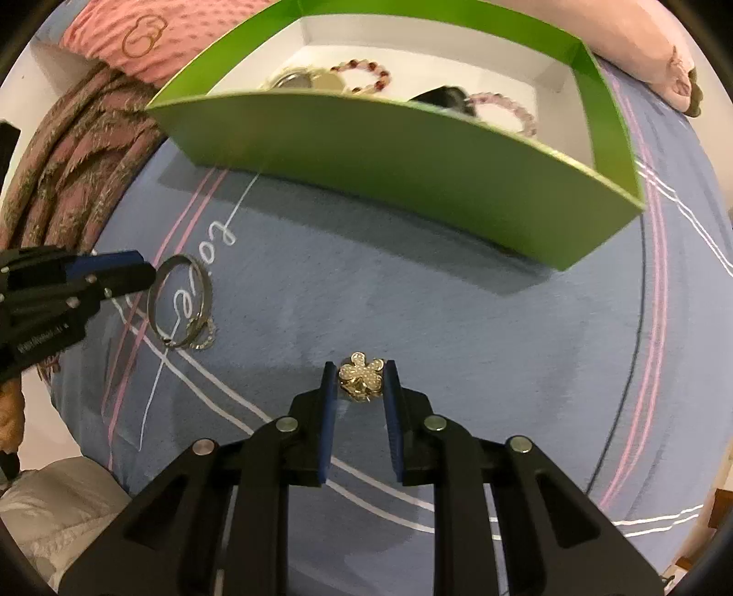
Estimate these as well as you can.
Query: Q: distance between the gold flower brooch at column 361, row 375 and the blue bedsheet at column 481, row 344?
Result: about 6.2 centimeters
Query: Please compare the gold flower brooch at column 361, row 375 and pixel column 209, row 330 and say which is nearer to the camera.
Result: the gold flower brooch at column 361, row 375
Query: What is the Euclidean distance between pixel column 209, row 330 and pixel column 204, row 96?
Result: about 13.1 centimeters
